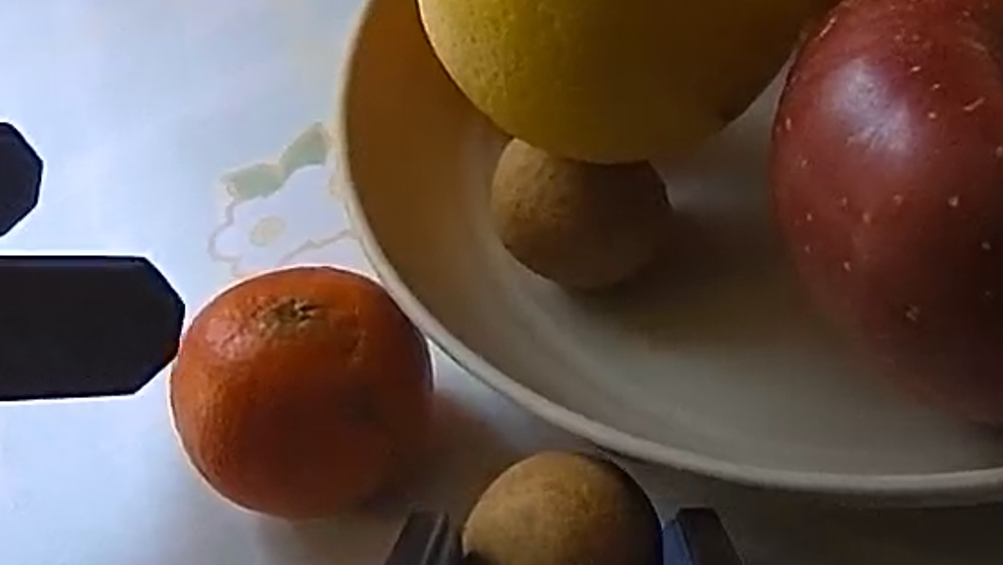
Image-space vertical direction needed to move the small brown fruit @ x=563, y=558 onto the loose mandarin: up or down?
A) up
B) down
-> A) up
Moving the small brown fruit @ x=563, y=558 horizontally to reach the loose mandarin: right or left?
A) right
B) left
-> B) left
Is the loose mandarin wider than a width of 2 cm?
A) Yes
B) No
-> A) Yes
